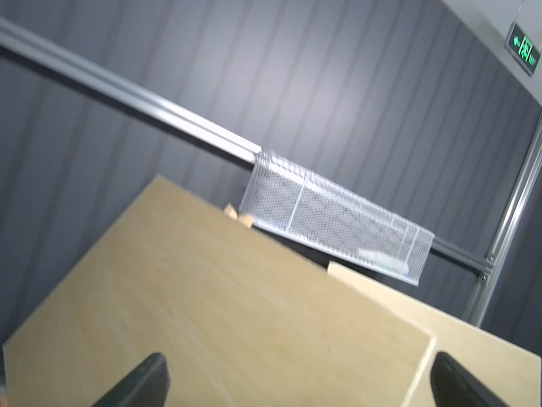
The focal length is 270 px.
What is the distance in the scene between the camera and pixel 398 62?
58.2 cm

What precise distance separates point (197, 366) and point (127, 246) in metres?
0.221

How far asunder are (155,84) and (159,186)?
162 millimetres

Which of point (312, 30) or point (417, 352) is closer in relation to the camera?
point (417, 352)

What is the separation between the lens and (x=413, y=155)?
24.75 inches

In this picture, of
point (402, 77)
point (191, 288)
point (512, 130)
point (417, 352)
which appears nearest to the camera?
point (417, 352)

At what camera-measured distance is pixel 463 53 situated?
628 millimetres

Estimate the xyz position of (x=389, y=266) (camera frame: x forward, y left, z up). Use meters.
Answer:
(0.522, -0.244, -0.121)

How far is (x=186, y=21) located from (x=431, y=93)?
545 mm

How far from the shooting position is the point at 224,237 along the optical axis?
0.313 meters

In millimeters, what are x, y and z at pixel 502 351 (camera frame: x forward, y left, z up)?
(462, -444, -266)

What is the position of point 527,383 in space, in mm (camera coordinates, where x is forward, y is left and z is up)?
(444, -479, -315)

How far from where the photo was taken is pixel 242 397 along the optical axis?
205 millimetres

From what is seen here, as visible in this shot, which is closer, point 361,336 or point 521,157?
point 361,336

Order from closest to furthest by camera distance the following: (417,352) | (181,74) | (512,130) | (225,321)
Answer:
1. (417,352)
2. (225,321)
3. (181,74)
4. (512,130)

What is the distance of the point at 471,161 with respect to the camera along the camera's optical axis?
682 mm

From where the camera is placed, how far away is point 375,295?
1.581 ft

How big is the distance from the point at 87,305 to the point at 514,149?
3.424ft

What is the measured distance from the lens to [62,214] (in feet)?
1.528

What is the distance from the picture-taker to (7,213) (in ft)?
1.470

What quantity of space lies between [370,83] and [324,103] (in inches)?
4.62

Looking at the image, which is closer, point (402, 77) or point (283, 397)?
point (283, 397)

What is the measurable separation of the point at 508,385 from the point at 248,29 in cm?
77.2
